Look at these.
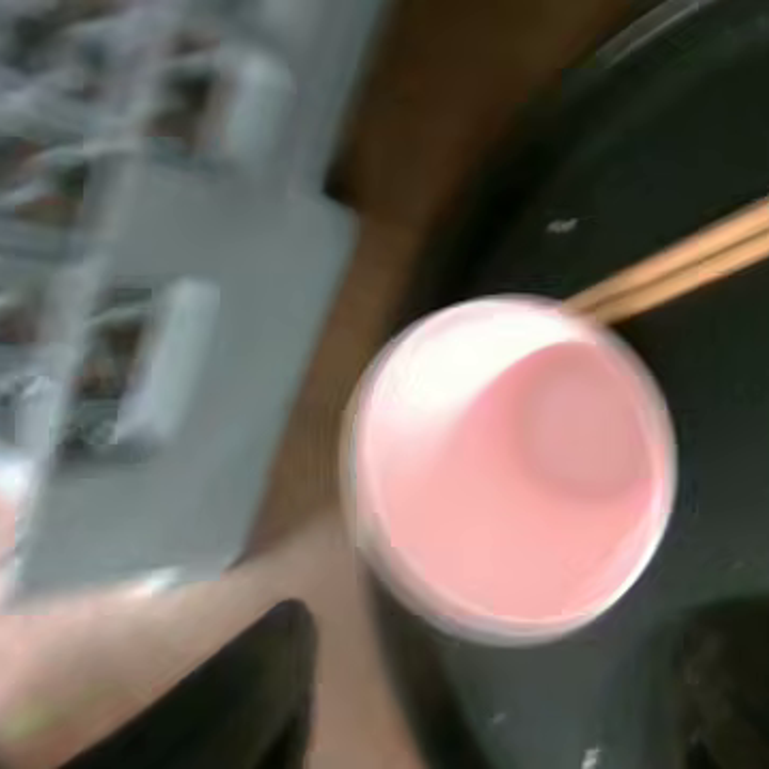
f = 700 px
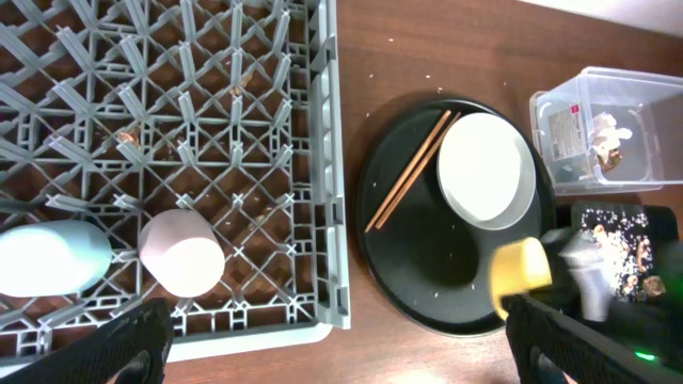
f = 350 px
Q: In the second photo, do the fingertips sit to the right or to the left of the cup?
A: right
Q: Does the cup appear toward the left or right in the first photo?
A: right
